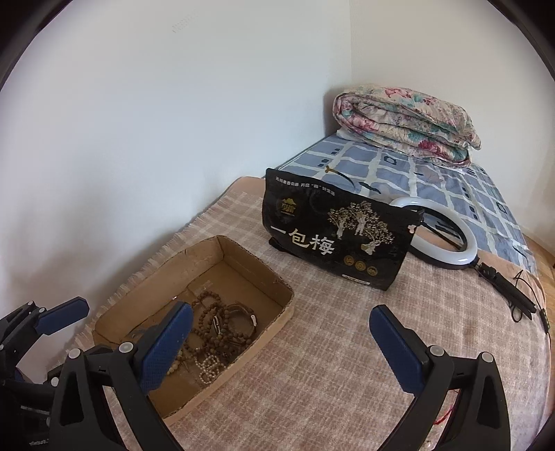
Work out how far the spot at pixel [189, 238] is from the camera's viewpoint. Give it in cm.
41.6 centimetres.
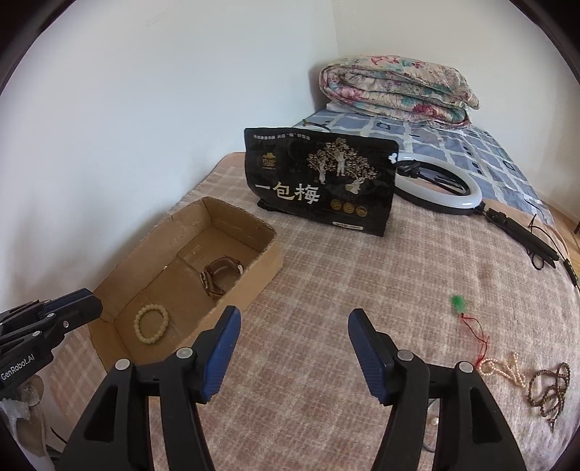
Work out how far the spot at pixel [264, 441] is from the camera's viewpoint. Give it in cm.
15.7 centimetres.
